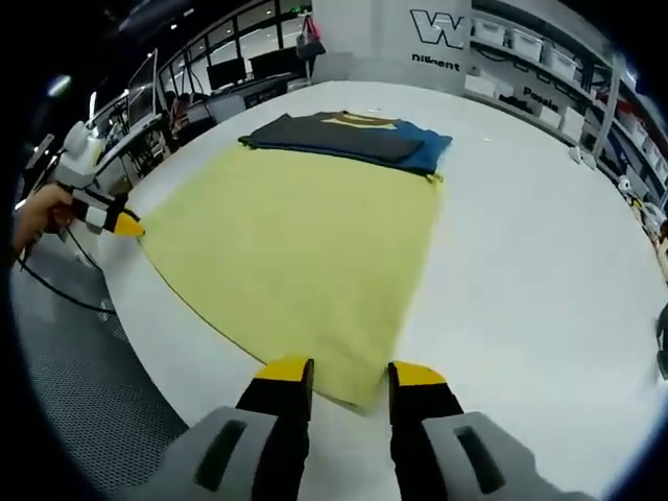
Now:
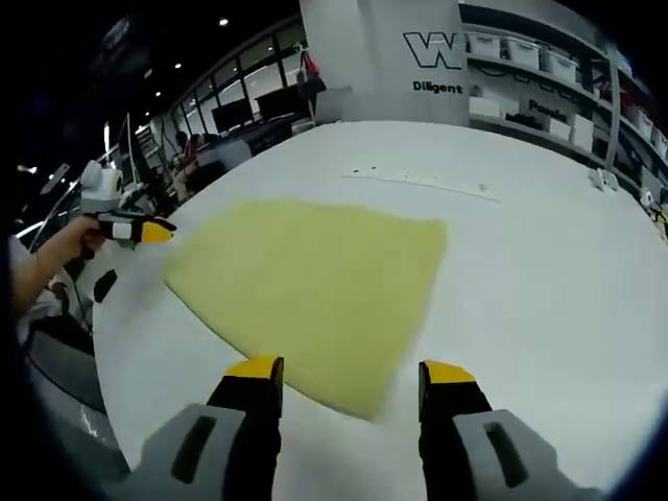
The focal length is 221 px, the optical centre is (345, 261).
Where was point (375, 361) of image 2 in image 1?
[433, 192]
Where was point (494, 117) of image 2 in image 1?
[487, 95]
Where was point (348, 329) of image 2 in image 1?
[409, 177]
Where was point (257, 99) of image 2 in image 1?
[251, 60]
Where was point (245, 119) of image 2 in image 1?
[238, 78]
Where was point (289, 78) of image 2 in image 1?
[287, 41]
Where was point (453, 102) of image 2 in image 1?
[450, 77]
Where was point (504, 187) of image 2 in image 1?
[495, 136]
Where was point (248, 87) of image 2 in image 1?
[243, 48]
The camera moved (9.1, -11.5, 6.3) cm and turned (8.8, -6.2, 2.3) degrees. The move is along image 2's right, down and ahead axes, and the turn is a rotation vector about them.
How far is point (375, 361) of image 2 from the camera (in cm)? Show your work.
In image 1: (433, 192)
Lens distortion: too large to triangulate
Estimated depth ≈ 14.4 cm
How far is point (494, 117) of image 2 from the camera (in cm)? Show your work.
In image 1: (487, 95)
Lens distortion: too large to triangulate
Estimated depth ≈ 115.6 cm
